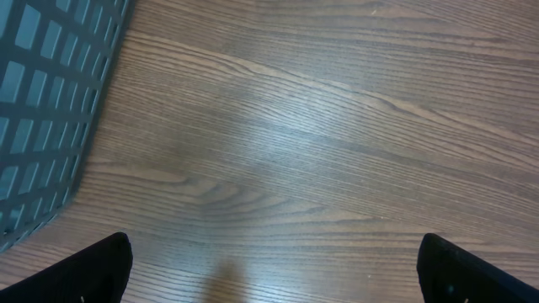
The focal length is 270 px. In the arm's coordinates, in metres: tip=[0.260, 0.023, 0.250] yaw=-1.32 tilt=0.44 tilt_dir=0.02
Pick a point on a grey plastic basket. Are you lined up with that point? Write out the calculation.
Grey plastic basket: at (61, 34)
Where the gripper would land: (248, 173)
Error right in the picture ≈ -0.141 m
Error up in the picture ≈ 0.117 m
Picture right, in the arm's axes = (cos(yaw), sin(yaw)) = (cos(-1.32), sin(-1.32)) = (0.248, -0.969)
Picture up, in the arm's axes = (-sin(yaw), cos(yaw)) = (0.969, 0.248)
Move = error right · picture right + error up · picture up = -0.141 · (0.248, -0.969) + 0.117 · (0.969, 0.248) = (0.078, 0.166) m
Goal = tip + move = (0.260, 0.023) + (0.078, 0.166) = (0.338, 0.189) m
Length of the move = √(0.078² + 0.166²) = 0.183 m
Lined up (within 0.02 m)? 0.183 ≥ 0.02, so no
